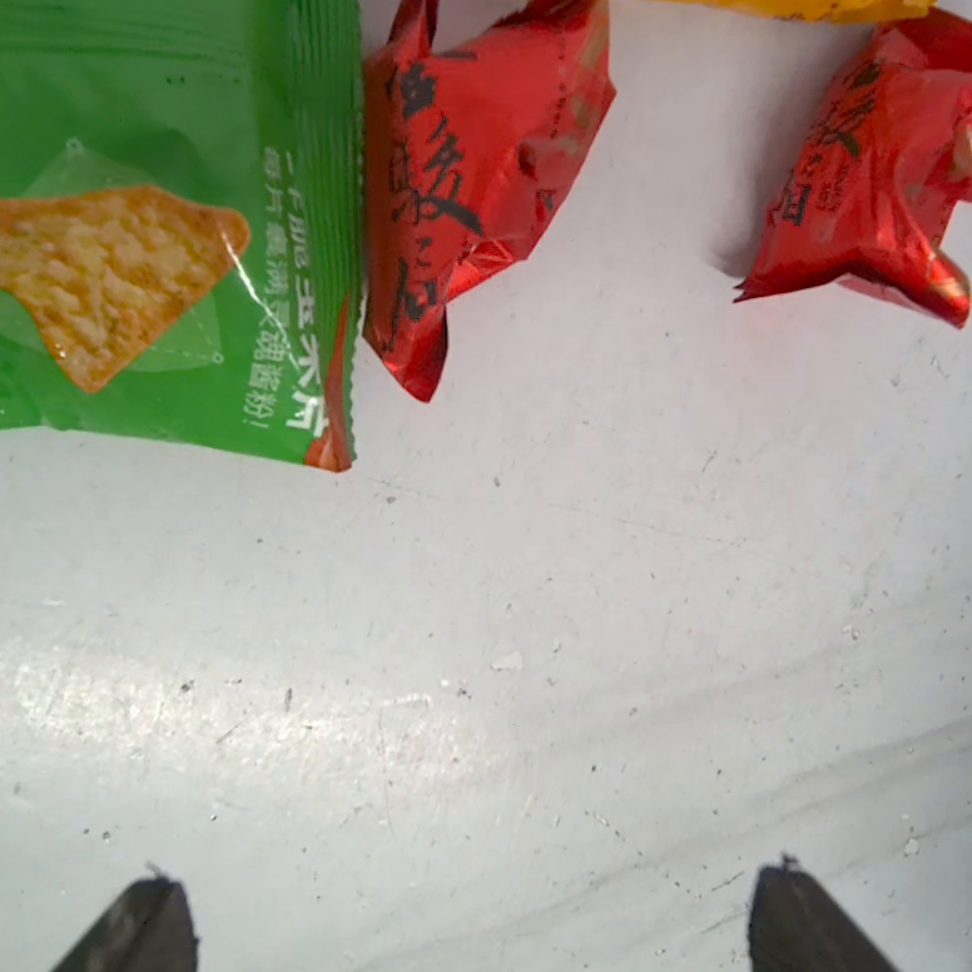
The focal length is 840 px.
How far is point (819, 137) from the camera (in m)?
0.206
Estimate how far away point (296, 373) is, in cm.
14.9
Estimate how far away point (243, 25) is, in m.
0.130
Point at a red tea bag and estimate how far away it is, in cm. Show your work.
Position in the image: (492, 110)
Endpoints: (367, 179), (572, 181)
Span in pixels = sqrt((572 - 367)^2 + (181 - 179)^2) = 205 px
True span: about 3.7 cm
Distance = focal length * true span / span in pixels = 840 * 3.7 / 205 = 15.2 cm
